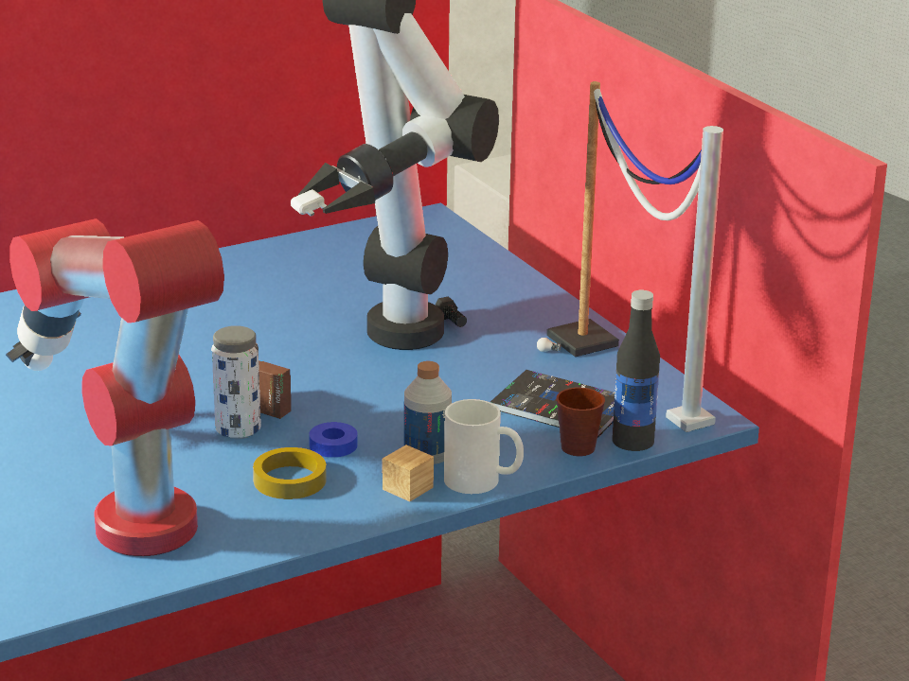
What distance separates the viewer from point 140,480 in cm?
252.7

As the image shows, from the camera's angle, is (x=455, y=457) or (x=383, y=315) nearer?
(x=455, y=457)

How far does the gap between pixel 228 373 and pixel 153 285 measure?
49.0 cm

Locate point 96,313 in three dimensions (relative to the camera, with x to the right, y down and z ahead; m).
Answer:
(-0.573, -0.043, 3.182)

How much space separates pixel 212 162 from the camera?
10.973ft

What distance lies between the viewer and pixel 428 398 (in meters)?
2.728

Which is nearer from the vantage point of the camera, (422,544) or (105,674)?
(105,674)

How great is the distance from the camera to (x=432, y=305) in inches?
123.96

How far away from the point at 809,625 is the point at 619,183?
2.631 ft

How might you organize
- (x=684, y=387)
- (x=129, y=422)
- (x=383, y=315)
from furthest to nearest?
(x=383, y=315)
(x=684, y=387)
(x=129, y=422)

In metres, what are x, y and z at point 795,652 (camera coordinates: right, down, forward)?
(0.549, 0.502, 3.201)

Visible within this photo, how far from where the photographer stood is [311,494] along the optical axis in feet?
8.828

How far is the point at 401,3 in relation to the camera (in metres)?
2.769

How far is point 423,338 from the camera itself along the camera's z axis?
307.9cm

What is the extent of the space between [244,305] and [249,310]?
23mm

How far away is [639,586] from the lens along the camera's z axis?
141.48 inches

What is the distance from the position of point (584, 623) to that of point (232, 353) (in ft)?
4.245
